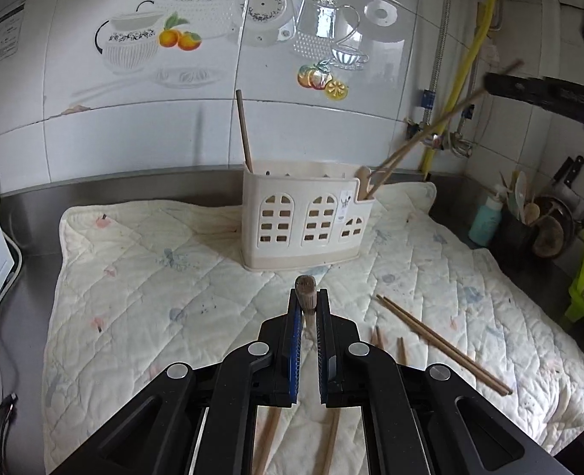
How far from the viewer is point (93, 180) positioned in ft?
1.056

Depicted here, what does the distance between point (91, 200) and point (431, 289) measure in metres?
0.566

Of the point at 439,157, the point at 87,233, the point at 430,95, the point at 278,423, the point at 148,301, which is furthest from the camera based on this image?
the point at 439,157

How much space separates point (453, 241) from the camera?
519mm

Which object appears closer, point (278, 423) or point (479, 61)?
point (278, 423)

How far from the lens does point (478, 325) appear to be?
307mm

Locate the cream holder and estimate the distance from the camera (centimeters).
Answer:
[303,221], 35.2 centimeters

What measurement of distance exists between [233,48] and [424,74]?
400mm

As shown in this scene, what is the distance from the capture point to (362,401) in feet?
0.198

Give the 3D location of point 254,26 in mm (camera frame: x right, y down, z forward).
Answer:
(-63, -315, 301)

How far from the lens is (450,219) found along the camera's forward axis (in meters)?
0.638

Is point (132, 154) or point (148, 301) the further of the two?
point (132, 154)

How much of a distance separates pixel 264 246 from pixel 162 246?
17.0cm

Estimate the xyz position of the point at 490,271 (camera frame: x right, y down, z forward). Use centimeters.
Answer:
(40.3, 7.4, 42.4)

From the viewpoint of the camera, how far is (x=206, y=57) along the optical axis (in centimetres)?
30.7

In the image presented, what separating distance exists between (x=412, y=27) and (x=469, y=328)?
0.565m

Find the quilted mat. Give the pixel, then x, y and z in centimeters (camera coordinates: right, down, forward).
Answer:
[145,270], at (-21.1, 4.8, 33.6)

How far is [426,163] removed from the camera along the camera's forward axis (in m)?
0.556

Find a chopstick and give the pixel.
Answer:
(306, 293)

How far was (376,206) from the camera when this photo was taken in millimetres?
530
